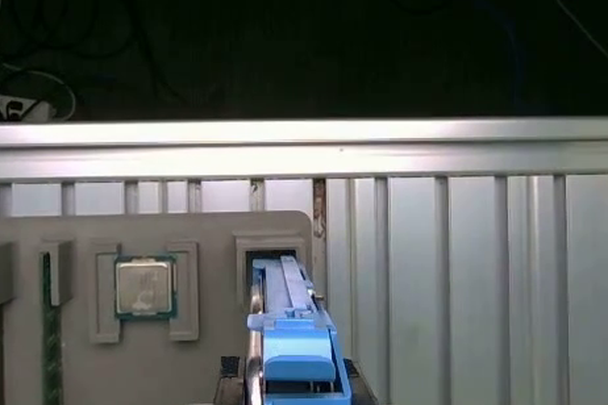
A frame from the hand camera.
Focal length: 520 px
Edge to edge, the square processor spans 3.4 cm.
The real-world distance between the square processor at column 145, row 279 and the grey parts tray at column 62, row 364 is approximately 7.7 cm.
